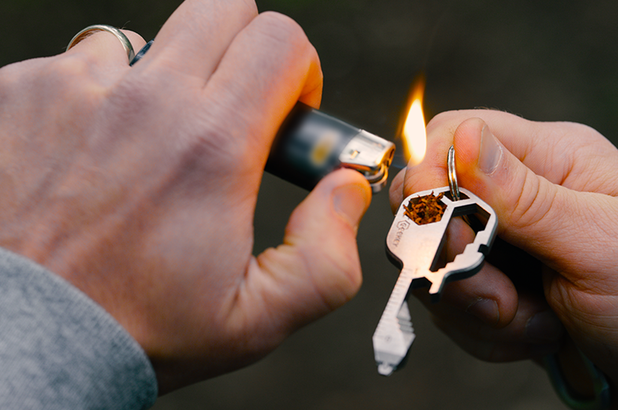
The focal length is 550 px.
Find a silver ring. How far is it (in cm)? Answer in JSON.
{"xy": [108, 30], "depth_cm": 19.5}
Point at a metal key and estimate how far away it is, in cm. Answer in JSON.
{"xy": [423, 266], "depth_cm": 16.4}
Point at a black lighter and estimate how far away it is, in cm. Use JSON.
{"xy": [321, 147], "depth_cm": 16.0}
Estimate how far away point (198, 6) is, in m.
0.173
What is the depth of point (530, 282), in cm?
24.1
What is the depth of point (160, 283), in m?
0.147
